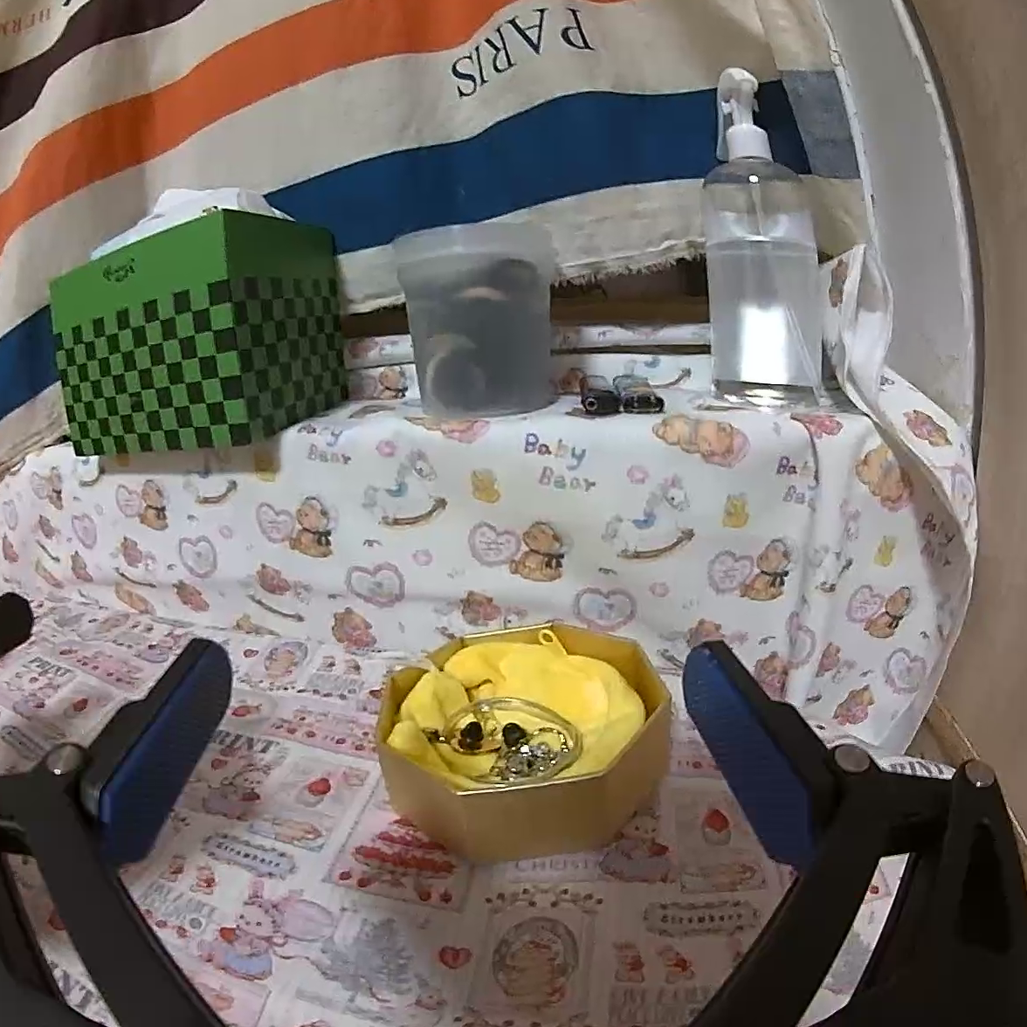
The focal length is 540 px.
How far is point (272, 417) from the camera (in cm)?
29.5
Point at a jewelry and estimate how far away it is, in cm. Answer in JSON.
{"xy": [507, 742], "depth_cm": 21.6}
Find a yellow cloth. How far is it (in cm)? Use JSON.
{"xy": [542, 699], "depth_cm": 23.9}
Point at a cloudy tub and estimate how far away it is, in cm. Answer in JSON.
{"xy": [477, 323], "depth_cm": 27.4}
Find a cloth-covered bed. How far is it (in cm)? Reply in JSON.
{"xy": [656, 511], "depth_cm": 25.4}
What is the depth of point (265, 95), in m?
0.303
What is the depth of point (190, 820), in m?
0.183
